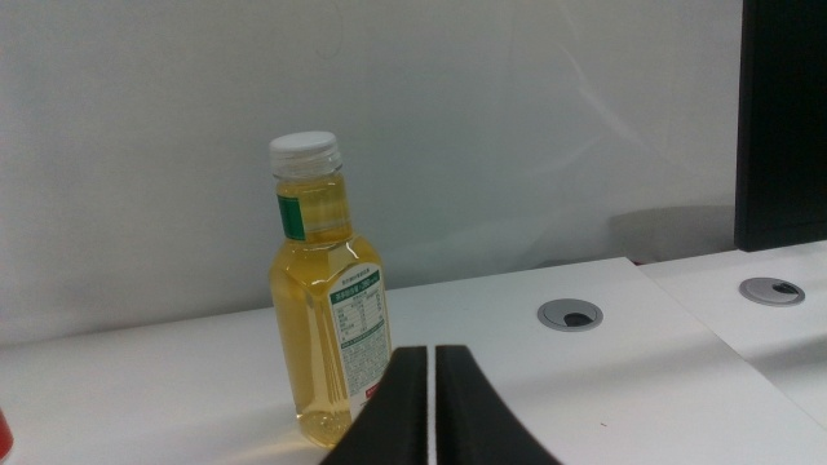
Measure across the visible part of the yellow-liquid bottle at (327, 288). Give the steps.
True span ≈ 6.8 cm
Endpoints: (272, 295), (384, 282)
Span in the image = sqrt((384 - 272)^2 + (295 - 282)^2) = 113 px
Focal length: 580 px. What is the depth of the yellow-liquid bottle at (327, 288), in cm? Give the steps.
Depth = focal length * true span / span in the image = 580 * 6.8 / 113 = 34.9 cm
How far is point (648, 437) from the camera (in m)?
0.369
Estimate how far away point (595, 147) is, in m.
0.623
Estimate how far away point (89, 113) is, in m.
0.503
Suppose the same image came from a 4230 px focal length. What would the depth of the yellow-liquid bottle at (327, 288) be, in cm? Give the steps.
Depth = focal length * true span / span in the image = 4230 * 6.8 / 113 = 254.5 cm
